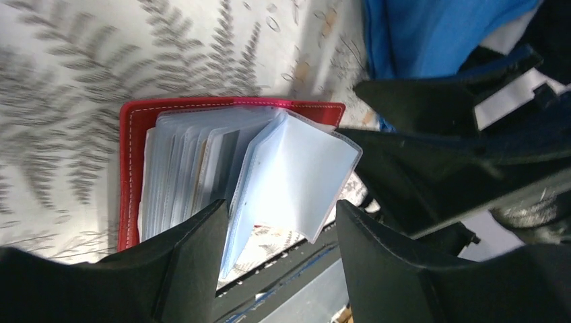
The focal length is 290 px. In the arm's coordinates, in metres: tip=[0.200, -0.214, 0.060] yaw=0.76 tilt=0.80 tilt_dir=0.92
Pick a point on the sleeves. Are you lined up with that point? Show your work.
Sleeves: pixel (295, 168)
Spot straight below the gripper: (259, 183)
Gap right in the picture ≈ 0.031 m
Gap up in the picture ≈ -0.013 m (measured parallel to the ground, though from here the point appears above the landing spot)
Picture right, in the arm's axes = (cos(yaw), sin(yaw)) = (cos(0.76), sin(0.76)) = (0.725, 0.689)
Picture up, in the arm's axes = (-sin(yaw), cos(yaw)) = (-0.689, 0.725)
Move = gap right · picture right + gap up · picture up = 0.031 · (0.725, 0.689) + (-0.013) · (-0.689, 0.725) = (0.031, 0.012) m
New position = tip + move = (0.200, -0.214) + (0.031, 0.012) = (0.231, -0.202) m
Distance to move = √(0.031² + 0.012²) = 0.033 m
Lined up (within 0.02 m)? 0.033 ≥ 0.02, so no
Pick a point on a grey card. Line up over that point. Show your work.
Grey card: pixel (226, 151)
Spot straight below the gripper: (259, 183)
Gap right in the picture ≈ -0.013 m
Gap up in the picture ≈ 0.028 m
Picture right, in the arm's axes = (cos(yaw), sin(yaw)) = (cos(0.76), sin(0.76)) = (0.725, 0.689)
Picture up, in the arm's axes = (-sin(yaw), cos(yaw)) = (-0.689, 0.725)
Move = gap right · picture right + gap up · picture up = -0.013 · (0.725, 0.689) + 0.028 · (-0.689, 0.725) = (-0.029, 0.011) m
New position = tip + move = (0.200, -0.214) + (-0.029, 0.011) = (0.171, -0.203) m
Distance to move = √((-0.029)² + 0.011²) = 0.031 m
Lined up before the move (within 0.02 m)? 0.031 ≥ 0.02, so no
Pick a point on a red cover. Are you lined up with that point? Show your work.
Red cover: pixel (132, 168)
Spot straight below the gripper: (259, 183)
Gap right in the picture ≈ -0.049 m
Gap up in the picture ≈ 0.023 m
Picture right, in the arm's axes = (cos(yaw), sin(yaw)) = (cos(0.76), sin(0.76)) = (0.725, 0.689)
Picture up, in the arm's axes = (-sin(yaw), cos(yaw)) = (-0.689, 0.725)
Move = gap right · picture right + gap up · picture up = -0.049 · (0.725, 0.689) + 0.023 · (-0.689, 0.725) = (-0.051, -0.017) m
New position = tip + move = (0.200, -0.214) + (-0.051, -0.017) = (0.149, -0.231) m
Distance to move = √((-0.051)² + (-0.017)²) = 0.054 m
Lined up (within 0.02 m)? 0.054 ≥ 0.02, so no
